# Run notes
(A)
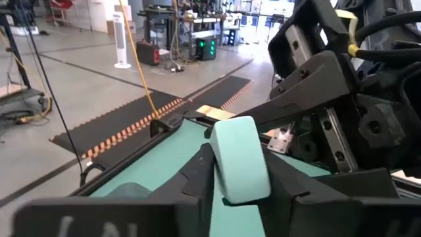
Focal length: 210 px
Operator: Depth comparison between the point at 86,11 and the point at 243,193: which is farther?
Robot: point at 86,11
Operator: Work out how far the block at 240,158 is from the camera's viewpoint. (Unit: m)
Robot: 0.08
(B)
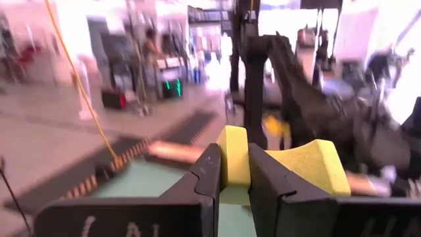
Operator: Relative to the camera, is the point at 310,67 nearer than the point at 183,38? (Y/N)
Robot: Y.
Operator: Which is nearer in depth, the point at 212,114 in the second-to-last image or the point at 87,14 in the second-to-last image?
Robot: point at 212,114 in the second-to-last image
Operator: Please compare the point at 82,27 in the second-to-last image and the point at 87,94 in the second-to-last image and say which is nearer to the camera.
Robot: point at 87,94 in the second-to-last image
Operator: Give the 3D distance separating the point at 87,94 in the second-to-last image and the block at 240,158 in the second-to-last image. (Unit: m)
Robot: 3.20
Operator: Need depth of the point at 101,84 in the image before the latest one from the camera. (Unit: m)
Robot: 3.11
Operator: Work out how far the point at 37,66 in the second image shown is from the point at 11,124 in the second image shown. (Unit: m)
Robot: 2.13
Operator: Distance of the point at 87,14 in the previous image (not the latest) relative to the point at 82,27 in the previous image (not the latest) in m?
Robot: 0.37
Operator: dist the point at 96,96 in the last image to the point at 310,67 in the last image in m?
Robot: 4.69
